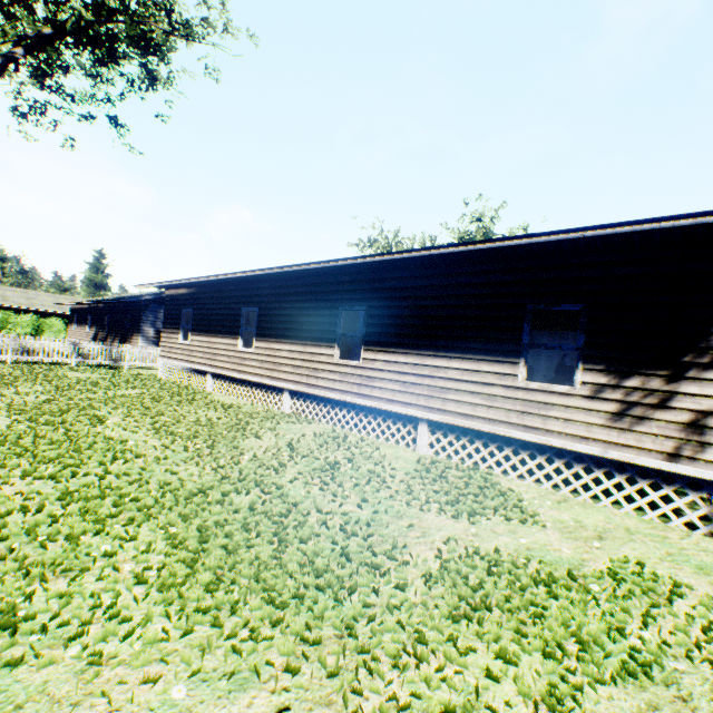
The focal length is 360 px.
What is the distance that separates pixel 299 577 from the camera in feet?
10.8

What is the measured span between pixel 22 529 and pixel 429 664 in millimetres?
4105

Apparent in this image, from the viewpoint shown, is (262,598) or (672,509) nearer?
(262,598)

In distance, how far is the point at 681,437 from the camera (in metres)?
5.45

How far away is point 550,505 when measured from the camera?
589 cm

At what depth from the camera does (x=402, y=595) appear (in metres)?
3.12

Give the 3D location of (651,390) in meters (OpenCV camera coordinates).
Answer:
(4.72, 0.54, 5.71)

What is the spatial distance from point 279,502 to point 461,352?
492cm

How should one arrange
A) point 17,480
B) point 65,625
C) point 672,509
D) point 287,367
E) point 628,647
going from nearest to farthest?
point 65,625, point 628,647, point 17,480, point 672,509, point 287,367

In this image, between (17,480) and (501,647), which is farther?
(17,480)

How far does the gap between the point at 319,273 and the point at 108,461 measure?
22.5 ft

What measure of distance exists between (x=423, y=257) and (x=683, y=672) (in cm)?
649

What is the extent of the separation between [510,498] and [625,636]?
9.93 ft

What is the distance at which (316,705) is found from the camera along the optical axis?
2.16 m

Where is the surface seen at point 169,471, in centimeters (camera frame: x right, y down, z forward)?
(-296, 183, 565)

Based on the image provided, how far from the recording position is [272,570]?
3.33m

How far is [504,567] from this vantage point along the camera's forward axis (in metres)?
3.74

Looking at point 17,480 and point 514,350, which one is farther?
point 514,350

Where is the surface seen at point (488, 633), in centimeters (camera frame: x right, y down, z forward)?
(103, 215, 277)

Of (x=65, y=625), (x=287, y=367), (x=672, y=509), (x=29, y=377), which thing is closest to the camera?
(x=65, y=625)

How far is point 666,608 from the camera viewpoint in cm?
333

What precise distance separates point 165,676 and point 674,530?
22.2ft

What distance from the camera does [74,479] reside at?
4.99 meters
